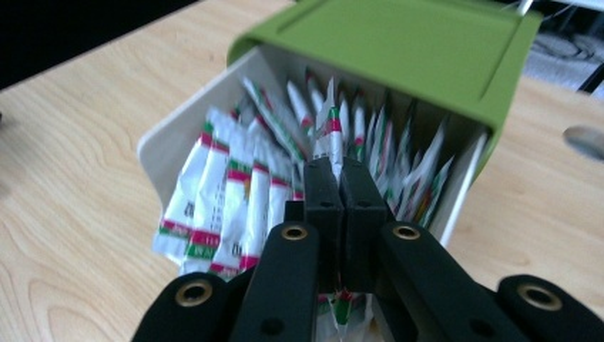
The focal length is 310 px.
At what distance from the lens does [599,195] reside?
0.26m

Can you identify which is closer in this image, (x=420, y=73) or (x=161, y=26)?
(x=420, y=73)

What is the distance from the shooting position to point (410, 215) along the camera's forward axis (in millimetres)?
161

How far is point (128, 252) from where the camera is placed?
0.23 meters

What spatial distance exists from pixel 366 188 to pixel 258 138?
11.3 cm

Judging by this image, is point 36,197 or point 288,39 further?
point 36,197

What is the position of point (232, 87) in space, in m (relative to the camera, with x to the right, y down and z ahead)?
(-0.039, -0.049, 0.178)

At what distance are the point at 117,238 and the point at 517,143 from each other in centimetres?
36.4

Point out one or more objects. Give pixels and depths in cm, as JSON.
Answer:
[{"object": "lid", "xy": [398, 43], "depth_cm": 17.4}]

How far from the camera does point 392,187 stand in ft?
0.52

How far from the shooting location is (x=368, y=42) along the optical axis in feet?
0.57

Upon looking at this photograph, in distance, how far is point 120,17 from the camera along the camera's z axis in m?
0.71

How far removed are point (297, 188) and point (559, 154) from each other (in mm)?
275

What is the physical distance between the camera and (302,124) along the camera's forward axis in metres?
0.18

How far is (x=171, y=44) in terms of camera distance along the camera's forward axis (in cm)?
41.1

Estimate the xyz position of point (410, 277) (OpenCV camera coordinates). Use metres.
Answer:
(0.021, 0.020, 0.059)

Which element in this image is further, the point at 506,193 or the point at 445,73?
the point at 506,193

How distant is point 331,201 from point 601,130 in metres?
0.37
